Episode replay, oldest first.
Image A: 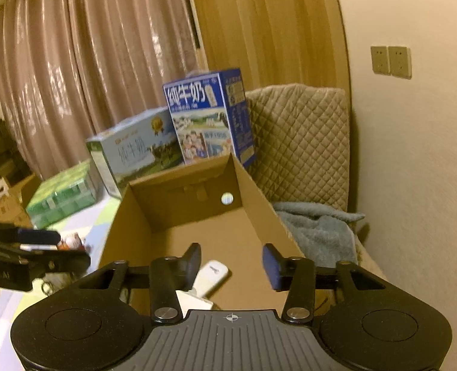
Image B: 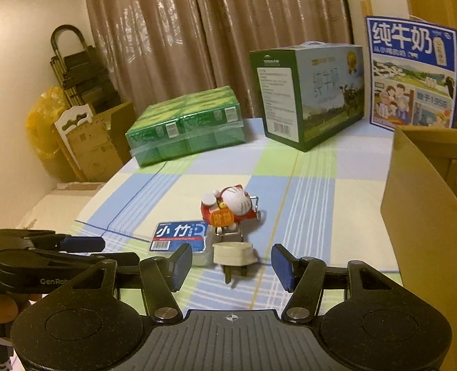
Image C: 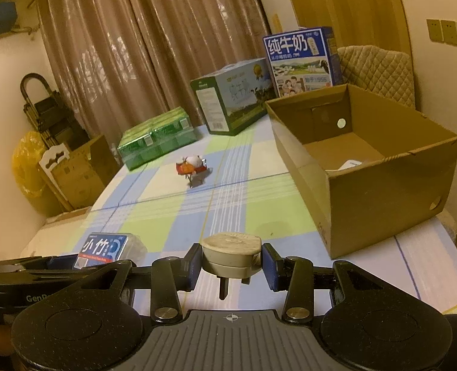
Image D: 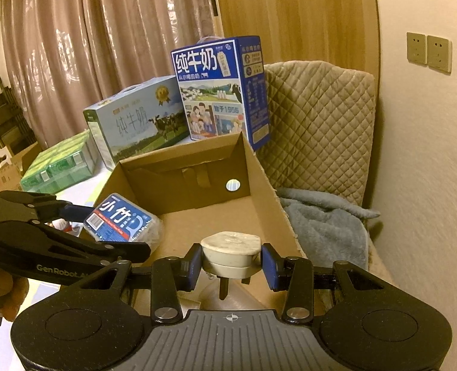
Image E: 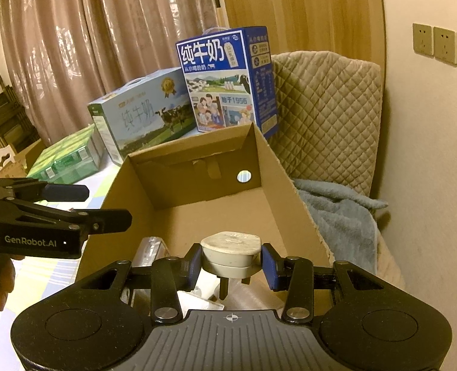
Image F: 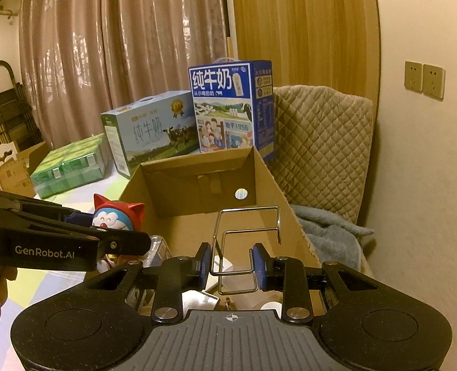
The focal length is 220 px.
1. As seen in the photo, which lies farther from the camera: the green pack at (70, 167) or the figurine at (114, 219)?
the green pack
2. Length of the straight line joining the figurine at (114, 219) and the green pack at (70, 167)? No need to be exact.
595 mm
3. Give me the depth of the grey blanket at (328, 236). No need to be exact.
665 mm
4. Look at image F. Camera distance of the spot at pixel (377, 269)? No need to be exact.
714 mm
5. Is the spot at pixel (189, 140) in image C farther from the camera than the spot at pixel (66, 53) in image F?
no
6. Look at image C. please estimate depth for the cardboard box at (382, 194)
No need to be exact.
203 mm
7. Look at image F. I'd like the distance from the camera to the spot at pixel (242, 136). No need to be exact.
582 mm
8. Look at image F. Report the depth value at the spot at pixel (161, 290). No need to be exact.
69 mm
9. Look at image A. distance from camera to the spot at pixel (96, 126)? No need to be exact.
1377 mm
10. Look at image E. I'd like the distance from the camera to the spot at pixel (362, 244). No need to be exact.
528 mm
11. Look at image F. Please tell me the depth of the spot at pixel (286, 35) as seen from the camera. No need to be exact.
559 mm
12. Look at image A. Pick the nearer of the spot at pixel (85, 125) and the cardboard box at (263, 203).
the cardboard box at (263, 203)
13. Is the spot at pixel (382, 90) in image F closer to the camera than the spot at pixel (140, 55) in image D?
yes
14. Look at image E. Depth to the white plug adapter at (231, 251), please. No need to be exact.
121 mm
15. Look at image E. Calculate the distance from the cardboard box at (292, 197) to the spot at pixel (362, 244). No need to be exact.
468 mm
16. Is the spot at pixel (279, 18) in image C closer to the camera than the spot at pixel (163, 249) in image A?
no
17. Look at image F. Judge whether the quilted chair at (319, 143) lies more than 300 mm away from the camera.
yes
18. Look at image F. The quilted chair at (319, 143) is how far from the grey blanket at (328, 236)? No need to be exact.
302 mm
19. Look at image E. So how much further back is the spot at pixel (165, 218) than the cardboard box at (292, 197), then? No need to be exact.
184 mm
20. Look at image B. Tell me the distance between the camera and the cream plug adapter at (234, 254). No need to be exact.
226 mm
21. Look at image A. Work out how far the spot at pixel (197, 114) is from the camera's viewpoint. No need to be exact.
602 mm
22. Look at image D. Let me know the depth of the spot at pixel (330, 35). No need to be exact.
508 mm
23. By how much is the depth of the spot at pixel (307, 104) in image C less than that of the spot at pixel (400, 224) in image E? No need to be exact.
156 mm
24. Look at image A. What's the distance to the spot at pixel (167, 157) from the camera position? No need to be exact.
728 mm
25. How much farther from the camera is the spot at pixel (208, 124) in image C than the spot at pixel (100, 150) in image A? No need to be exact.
215 mm
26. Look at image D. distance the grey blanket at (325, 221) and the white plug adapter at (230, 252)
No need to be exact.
607 mm
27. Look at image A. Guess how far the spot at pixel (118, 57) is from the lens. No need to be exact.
1275 mm
